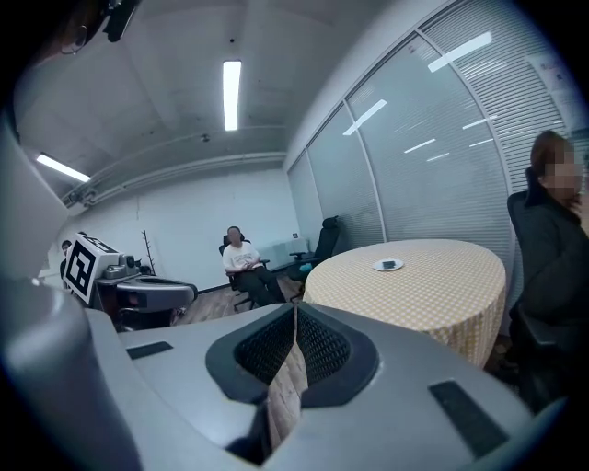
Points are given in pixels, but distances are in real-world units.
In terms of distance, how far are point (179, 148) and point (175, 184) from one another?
0.825 m

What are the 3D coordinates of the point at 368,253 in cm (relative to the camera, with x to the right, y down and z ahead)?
(50.8, 13.5, 89.2)

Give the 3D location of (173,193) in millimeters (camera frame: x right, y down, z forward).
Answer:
(-2796, -930, 2530)

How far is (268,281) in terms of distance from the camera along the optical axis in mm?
1642

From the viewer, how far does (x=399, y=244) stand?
884mm

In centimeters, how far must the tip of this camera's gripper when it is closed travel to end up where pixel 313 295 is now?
47.5

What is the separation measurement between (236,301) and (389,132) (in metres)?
2.966

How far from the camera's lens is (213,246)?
2.749 metres

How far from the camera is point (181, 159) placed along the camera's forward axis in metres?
2.509

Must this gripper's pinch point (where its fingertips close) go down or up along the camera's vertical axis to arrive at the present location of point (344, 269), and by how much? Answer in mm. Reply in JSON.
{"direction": "down", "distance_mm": 141}

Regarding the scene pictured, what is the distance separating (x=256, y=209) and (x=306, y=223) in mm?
1182

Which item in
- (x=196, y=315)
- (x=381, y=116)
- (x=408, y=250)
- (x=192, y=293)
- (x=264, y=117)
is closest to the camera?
(x=192, y=293)

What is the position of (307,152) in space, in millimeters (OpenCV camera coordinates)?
(216, -1394, 2163)

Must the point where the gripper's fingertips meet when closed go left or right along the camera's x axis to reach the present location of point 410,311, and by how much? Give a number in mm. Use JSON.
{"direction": "right", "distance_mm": 316}

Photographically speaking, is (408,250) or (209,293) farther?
(209,293)

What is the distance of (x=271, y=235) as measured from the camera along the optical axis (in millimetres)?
3057

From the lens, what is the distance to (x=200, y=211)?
2.709 m

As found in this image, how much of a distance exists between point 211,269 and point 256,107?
3.487m

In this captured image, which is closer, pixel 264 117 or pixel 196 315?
pixel 196 315

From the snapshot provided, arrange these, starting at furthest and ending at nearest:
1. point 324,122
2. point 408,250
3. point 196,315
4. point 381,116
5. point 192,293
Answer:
1. point 196,315
2. point 324,122
3. point 381,116
4. point 408,250
5. point 192,293

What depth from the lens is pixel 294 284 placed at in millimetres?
2393

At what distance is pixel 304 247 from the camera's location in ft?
9.462

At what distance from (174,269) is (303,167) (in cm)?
349.1

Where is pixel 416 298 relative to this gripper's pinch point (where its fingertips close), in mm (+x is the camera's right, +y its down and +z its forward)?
(368, 140, 208)

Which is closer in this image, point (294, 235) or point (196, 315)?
point (196, 315)

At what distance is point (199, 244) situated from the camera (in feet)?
8.758

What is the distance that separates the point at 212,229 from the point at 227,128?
2008 mm
